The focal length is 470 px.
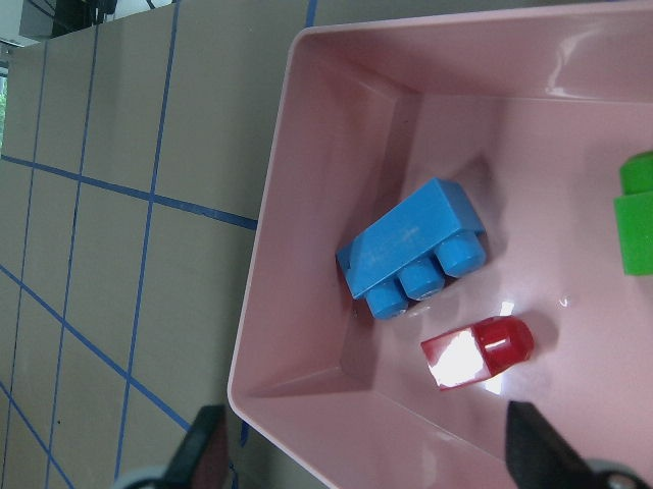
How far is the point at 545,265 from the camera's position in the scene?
27.8cm

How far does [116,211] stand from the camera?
2.110 feet

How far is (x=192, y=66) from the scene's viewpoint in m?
0.53

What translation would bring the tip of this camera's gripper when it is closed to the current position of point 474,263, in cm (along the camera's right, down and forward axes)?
(7.7, -4.6, 12.8)

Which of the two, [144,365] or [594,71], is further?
[144,365]

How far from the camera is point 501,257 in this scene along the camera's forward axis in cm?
29.5

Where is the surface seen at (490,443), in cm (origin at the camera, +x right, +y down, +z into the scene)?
(10.1, 12.5, 29.7)

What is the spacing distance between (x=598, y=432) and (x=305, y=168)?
231mm

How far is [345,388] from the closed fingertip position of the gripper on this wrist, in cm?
20.0

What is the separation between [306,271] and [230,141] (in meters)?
0.21

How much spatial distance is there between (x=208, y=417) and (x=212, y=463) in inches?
0.49

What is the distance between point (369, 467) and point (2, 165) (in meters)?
1.06

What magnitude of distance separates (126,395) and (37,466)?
1.271ft

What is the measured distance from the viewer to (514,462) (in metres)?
0.14

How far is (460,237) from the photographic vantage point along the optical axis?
28.7cm

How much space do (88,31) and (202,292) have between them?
1.613 feet

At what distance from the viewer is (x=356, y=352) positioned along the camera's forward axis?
369 millimetres

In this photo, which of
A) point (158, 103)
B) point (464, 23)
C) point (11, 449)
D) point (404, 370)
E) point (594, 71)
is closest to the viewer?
point (464, 23)

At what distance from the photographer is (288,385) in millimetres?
344

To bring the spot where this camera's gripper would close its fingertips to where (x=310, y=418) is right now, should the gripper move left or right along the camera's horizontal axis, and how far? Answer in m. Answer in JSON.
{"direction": "left", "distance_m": 0.023}

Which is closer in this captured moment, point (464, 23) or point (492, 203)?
point (464, 23)

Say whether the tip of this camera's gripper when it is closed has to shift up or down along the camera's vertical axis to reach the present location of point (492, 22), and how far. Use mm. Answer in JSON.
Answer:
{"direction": "up", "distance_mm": 149}

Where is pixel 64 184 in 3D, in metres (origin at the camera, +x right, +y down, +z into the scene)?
(-0.427, -0.097, 0.767)

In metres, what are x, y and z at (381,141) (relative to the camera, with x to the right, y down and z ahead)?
(0.039, -0.077, 0.354)

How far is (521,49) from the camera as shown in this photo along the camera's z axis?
21.6 cm

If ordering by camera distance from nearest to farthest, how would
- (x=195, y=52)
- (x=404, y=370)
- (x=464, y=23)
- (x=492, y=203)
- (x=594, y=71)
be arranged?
(x=464, y=23) → (x=594, y=71) → (x=492, y=203) → (x=404, y=370) → (x=195, y=52)

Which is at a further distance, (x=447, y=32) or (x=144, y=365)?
(x=144, y=365)
